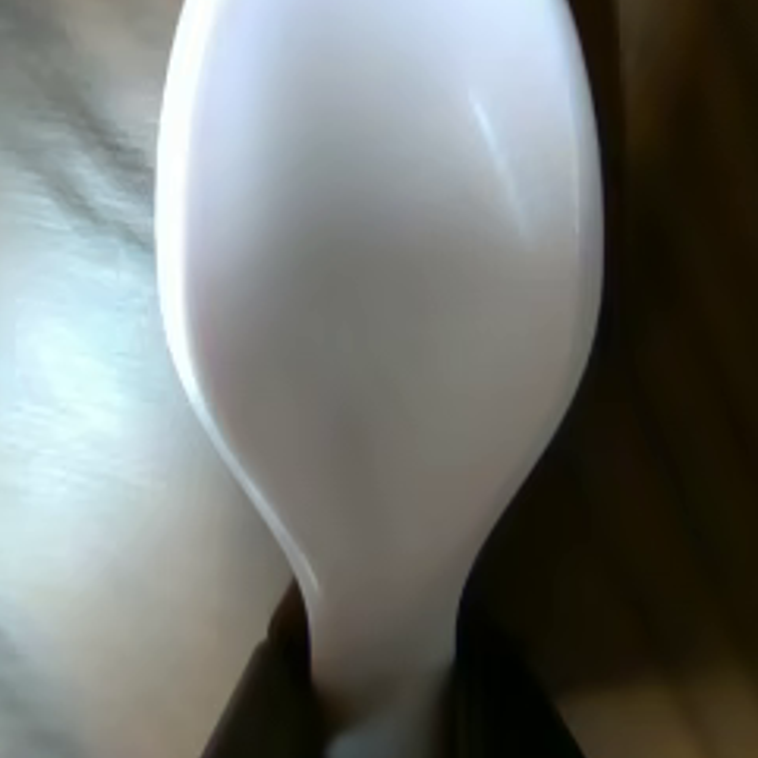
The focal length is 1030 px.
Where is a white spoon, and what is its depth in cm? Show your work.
Location: (379, 152)
Edge pixels: (171, 350), (586, 350)
Apparent size = 586 − 171 = 415 px
Real size ≈ 3.3 cm
Distance from the camera = focal length × real size / apparent size = 1030 × 3.3 / 415 = 8.2 cm
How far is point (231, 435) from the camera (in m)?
0.084
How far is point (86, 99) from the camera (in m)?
0.080
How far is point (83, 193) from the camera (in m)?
0.083
